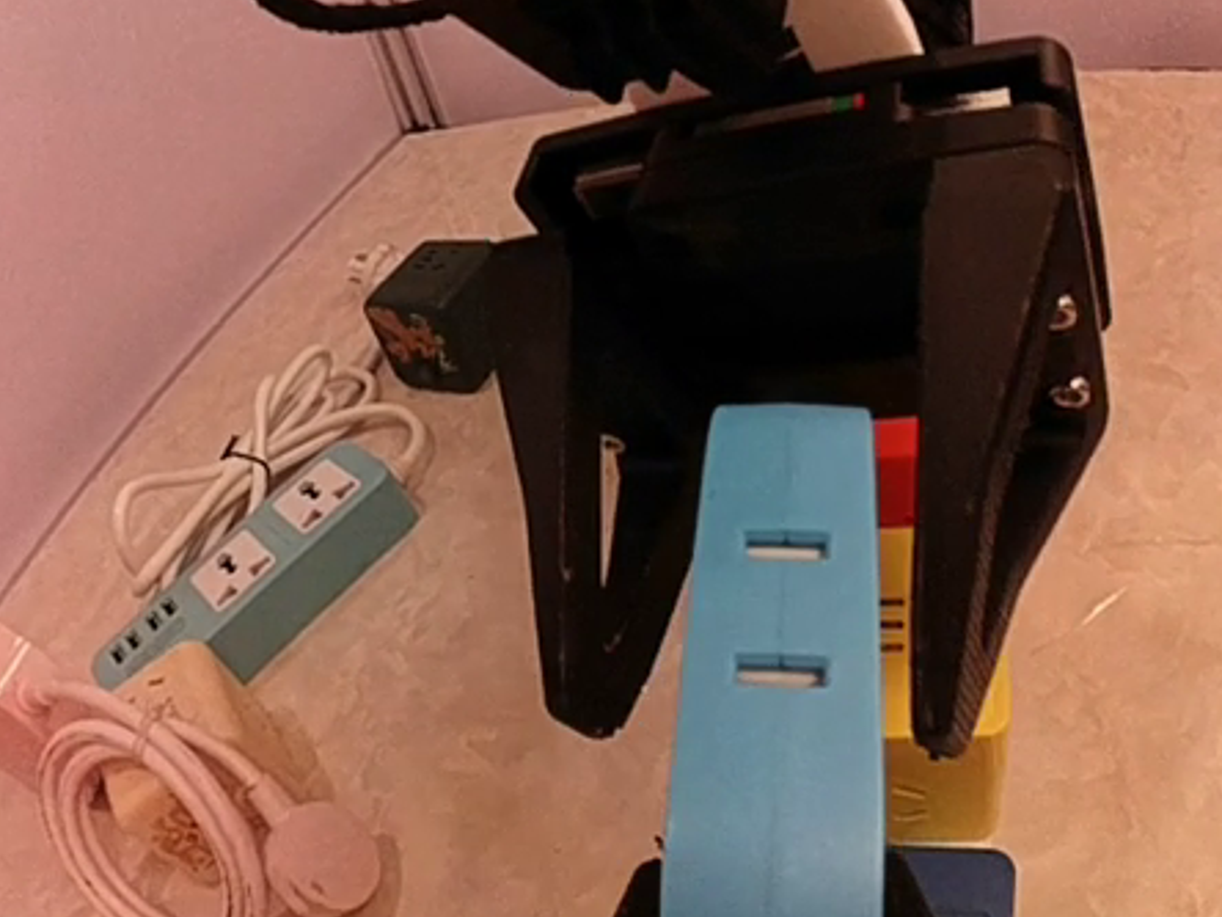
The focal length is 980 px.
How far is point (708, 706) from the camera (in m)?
0.074
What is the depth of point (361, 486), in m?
0.389
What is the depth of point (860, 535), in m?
0.085
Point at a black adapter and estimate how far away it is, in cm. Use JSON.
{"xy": [427, 309], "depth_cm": 44.4}
